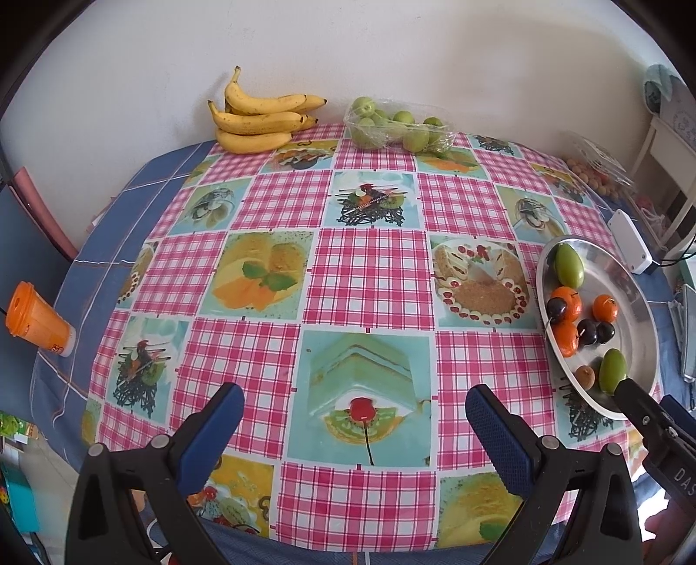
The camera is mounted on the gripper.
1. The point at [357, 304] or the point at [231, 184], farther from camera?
point at [231, 184]
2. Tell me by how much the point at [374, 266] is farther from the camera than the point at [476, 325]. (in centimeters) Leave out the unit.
3.8
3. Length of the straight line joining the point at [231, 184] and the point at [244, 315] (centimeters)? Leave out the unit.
24.3
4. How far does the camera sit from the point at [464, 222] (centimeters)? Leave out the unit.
29.8
